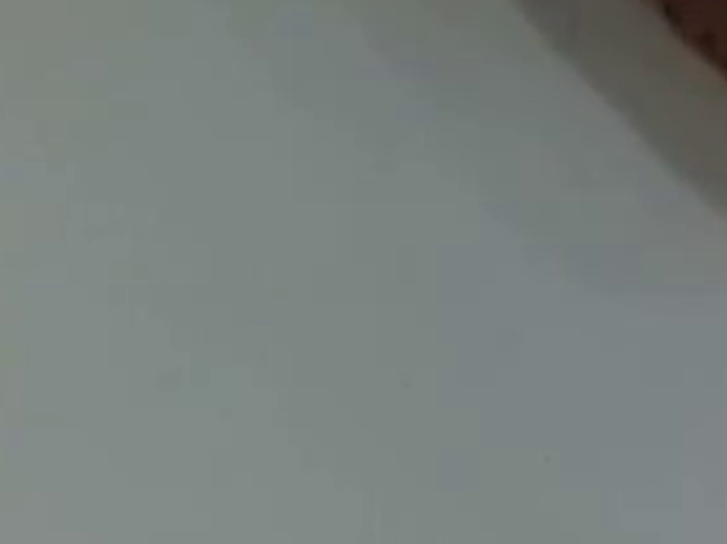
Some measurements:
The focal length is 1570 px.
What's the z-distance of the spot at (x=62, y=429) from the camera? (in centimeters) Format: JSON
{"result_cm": 49.8}

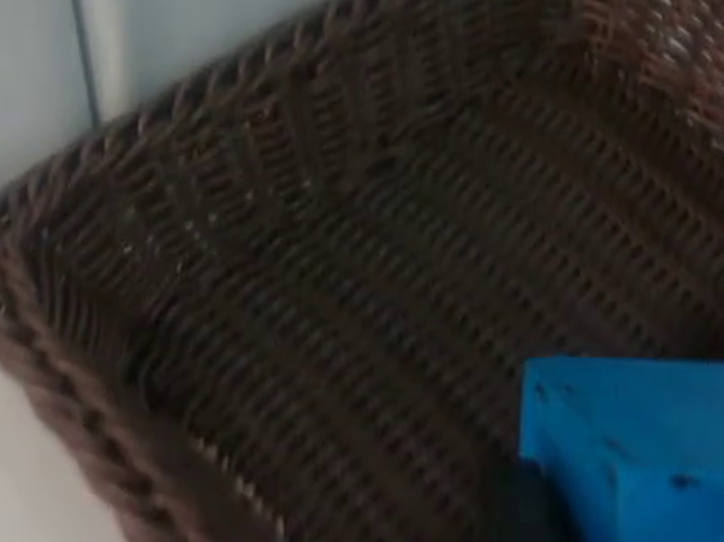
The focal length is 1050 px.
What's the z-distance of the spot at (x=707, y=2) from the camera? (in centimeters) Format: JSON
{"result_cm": 37.7}

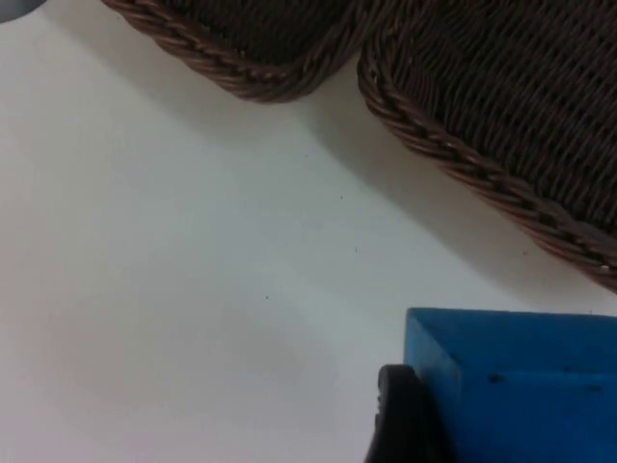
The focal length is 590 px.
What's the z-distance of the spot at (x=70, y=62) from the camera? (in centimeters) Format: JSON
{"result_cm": 36.8}

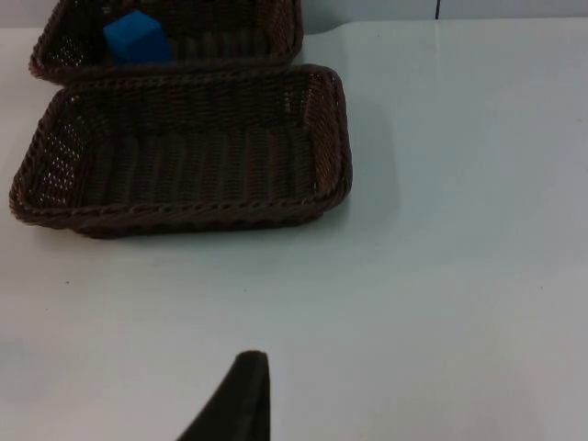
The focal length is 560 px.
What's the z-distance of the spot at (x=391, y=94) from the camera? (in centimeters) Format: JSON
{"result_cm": 62.5}

